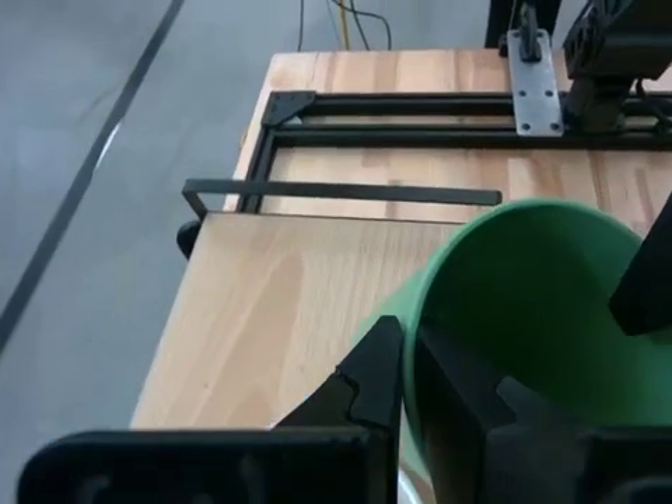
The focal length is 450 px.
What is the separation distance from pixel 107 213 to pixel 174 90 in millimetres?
690

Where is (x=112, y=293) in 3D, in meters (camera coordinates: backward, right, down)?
(-1.537, -0.735, 0.137)

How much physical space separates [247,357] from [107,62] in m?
2.471

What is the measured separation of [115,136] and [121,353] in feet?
3.337

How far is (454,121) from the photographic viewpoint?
546 millimetres

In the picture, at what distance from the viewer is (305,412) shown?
6.2cm

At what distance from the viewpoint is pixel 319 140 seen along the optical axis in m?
0.555

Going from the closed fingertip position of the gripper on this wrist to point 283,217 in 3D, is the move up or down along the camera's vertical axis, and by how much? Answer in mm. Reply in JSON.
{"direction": "up", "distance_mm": 44}

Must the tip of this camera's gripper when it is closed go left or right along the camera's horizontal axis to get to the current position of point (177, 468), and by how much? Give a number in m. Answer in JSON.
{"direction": "left", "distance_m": 0.029}

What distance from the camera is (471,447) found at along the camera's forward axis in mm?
61

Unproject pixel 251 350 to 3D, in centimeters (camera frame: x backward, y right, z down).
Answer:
(-27.4, -5.0, 5.9)

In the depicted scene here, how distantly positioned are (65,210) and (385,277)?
1.842m

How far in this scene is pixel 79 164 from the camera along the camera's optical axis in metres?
1.907

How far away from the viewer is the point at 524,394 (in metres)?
0.066

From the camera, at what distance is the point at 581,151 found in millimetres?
498

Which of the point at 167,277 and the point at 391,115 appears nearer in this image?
the point at 391,115

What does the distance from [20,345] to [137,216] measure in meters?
0.553

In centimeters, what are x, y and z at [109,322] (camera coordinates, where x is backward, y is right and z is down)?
(-147.7, -71.6, 22.5)

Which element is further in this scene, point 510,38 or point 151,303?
point 151,303

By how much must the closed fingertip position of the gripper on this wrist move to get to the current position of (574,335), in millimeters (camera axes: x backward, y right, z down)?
(-40, 64, 8)

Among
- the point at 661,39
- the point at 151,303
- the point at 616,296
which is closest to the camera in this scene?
the point at 616,296

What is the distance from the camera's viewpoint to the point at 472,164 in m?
0.512

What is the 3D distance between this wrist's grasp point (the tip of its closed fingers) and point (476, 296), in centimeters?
7.6

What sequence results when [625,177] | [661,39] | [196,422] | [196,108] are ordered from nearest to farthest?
[196,422], [661,39], [625,177], [196,108]

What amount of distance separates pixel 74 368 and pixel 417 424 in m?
1.578

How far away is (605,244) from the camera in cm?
12.8

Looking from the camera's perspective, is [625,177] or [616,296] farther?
[625,177]
